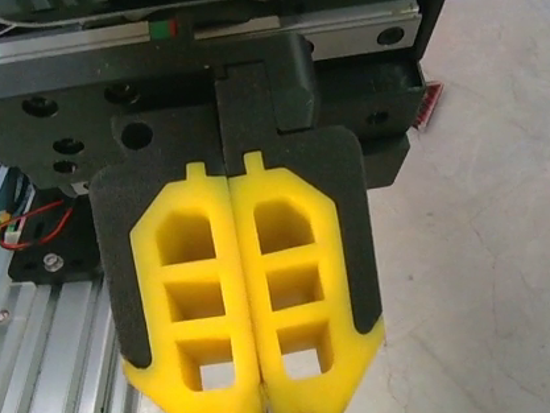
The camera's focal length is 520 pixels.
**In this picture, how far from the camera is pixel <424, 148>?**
Roughly 0.43 metres.

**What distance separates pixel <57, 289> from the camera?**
Roughly 0.36 metres.

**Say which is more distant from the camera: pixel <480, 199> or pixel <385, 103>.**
Pixel <480, 199>.

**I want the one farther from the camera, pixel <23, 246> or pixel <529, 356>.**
Pixel <23, 246>.

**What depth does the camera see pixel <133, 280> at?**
Roughly 0.10 metres.

